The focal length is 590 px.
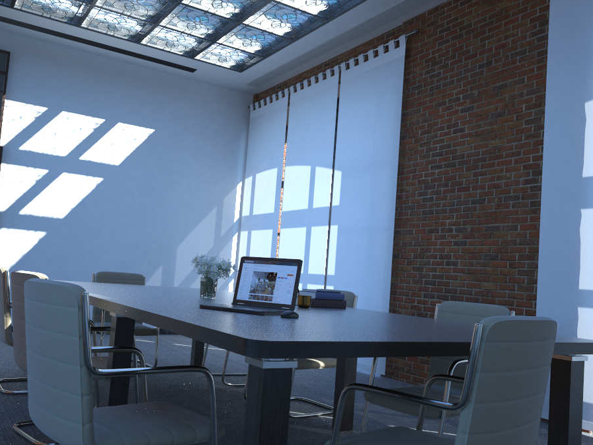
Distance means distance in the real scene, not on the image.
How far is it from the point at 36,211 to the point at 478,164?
5855 mm

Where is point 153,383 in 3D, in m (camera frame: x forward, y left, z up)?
(5.05, 1.23, -1.39)

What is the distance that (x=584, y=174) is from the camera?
14.8ft

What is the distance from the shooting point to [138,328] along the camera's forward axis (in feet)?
18.5

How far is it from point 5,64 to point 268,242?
426 cm

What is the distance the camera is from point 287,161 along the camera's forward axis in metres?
8.48

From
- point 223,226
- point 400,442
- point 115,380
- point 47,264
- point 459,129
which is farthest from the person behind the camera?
point 223,226

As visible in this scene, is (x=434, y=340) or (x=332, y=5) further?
(x=332, y=5)

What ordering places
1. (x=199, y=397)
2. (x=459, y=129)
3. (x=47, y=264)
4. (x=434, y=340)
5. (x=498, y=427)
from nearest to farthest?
(x=498, y=427) → (x=434, y=340) → (x=199, y=397) → (x=459, y=129) → (x=47, y=264)

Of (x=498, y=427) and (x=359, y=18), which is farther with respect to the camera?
(x=359, y=18)

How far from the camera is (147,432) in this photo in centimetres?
212

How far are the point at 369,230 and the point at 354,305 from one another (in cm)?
231

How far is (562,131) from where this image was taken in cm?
472

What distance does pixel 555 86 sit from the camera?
15.8ft

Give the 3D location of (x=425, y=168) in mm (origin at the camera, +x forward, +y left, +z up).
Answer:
(6142, -1356, 570)

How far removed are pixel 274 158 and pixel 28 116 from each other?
342 cm

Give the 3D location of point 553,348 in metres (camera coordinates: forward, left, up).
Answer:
(2.07, -0.92, -0.45)

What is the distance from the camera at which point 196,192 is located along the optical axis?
9279mm

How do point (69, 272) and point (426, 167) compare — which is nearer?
point (426, 167)

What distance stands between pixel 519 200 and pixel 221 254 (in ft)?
17.8

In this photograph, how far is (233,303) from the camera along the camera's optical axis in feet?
10.3

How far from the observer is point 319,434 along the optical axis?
3.75 m

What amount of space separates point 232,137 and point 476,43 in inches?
190
